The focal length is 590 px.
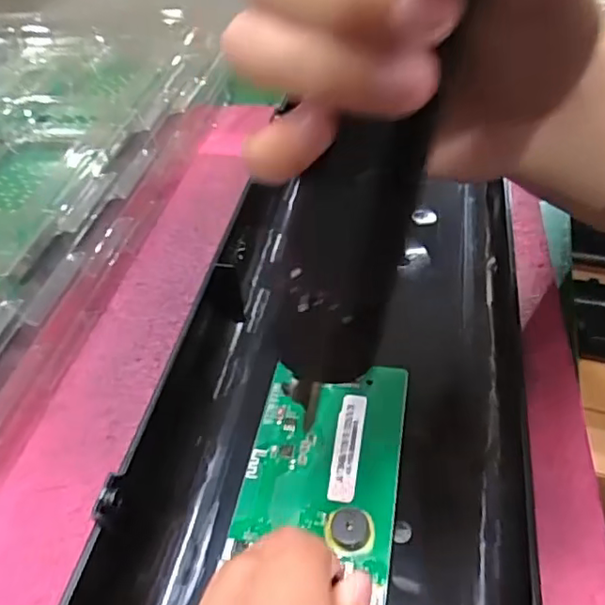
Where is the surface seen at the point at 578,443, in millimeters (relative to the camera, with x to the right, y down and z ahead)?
(116, 60, 250)

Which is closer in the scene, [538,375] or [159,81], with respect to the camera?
[538,375]

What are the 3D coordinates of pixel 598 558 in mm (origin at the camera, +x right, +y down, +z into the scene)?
(108, 93, 215)

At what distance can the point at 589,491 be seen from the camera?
0.771ft

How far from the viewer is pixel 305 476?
23.7 cm

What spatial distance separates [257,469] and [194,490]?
0.03m

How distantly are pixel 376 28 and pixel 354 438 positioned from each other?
0.541 feet

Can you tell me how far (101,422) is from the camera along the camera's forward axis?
26.9 centimetres

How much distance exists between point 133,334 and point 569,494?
0.21 meters

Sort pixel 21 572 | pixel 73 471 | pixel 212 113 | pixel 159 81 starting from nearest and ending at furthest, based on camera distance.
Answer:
1. pixel 21 572
2. pixel 73 471
3. pixel 159 81
4. pixel 212 113

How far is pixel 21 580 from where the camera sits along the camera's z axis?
22.3cm

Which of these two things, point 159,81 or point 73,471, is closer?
point 73,471

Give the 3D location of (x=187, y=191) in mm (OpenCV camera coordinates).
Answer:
(-77, -75, 396)

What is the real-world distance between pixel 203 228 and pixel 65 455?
6.41 inches

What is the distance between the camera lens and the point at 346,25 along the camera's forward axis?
0.12 meters

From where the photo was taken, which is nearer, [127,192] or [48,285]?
[48,285]

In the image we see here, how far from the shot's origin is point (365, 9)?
0.12 meters

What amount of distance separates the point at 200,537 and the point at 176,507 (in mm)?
17

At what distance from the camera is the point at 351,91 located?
130 millimetres

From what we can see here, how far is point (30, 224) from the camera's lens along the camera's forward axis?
0.981 feet

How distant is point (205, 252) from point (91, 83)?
0.18 m

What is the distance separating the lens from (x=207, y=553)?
22.3 cm

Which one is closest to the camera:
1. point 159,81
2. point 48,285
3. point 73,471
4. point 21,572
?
point 21,572
